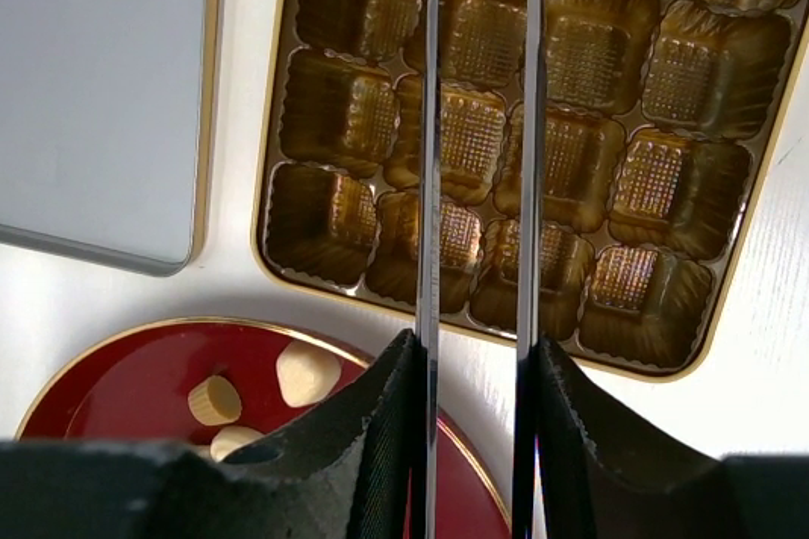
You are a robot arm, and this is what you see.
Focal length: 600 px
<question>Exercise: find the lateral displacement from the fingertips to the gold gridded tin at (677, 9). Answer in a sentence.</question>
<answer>Seen from the wrist camera, the gold gridded tin at (677, 9) is offset from the fingertips by 2.7 inches to the right.</answer>
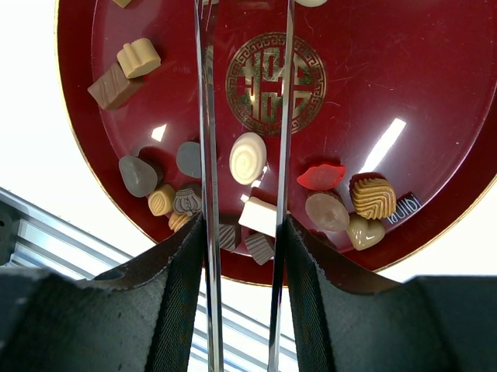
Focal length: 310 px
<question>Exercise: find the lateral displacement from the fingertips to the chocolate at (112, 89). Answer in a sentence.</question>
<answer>Seen from the wrist camera, the chocolate at (112, 89) is offset from the fingertips by 3.7 inches to the left.</answer>
